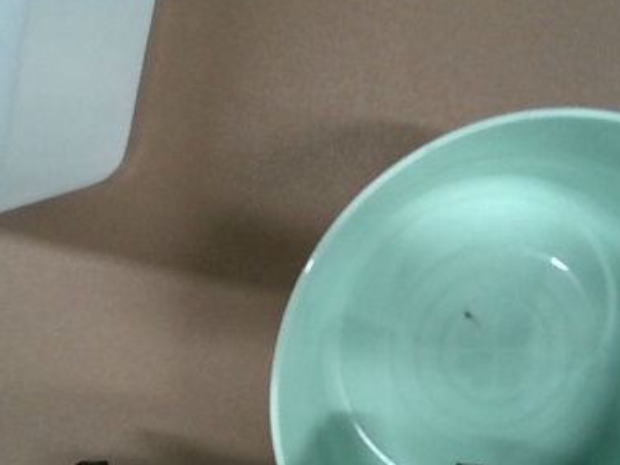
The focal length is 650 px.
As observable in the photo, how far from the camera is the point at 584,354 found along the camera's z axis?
0.575 ft

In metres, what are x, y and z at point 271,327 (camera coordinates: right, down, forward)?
(-0.010, 0.026, 0.175)

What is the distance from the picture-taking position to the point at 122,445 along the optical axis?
0.175m

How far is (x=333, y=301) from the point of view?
0.167 meters

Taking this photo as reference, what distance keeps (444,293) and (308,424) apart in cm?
5.2

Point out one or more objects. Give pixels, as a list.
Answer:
- clear box (34, 108)

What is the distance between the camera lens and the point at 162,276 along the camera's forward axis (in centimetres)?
17.3

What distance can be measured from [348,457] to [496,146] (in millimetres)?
87

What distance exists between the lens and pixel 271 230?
0.173 metres

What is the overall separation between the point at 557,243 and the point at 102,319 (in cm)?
12.4

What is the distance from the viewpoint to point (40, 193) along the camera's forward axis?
0.363 feet

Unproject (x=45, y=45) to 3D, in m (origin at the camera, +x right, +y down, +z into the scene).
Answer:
(-0.035, -0.025, 0.088)

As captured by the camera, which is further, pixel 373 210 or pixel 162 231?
pixel 162 231

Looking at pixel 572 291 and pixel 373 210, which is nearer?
pixel 373 210

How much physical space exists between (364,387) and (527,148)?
0.075 m

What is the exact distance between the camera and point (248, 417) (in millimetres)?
176

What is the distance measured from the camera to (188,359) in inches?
6.86
